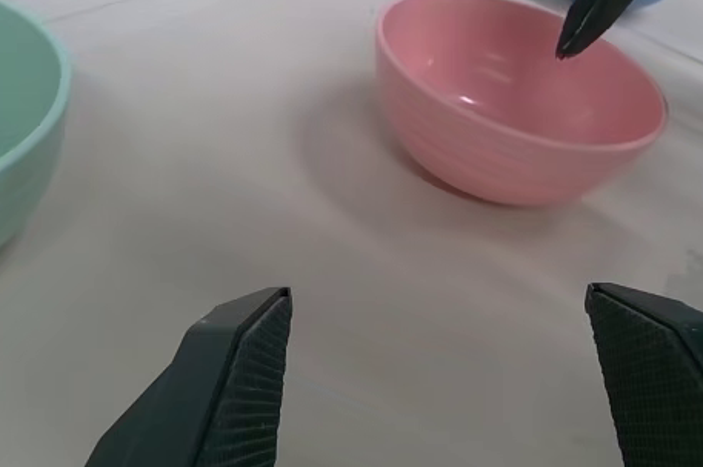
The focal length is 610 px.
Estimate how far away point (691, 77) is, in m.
0.461
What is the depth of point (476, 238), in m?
0.266
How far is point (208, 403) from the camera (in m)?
0.066
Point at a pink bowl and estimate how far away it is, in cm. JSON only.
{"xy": [577, 131], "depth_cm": 31.4}
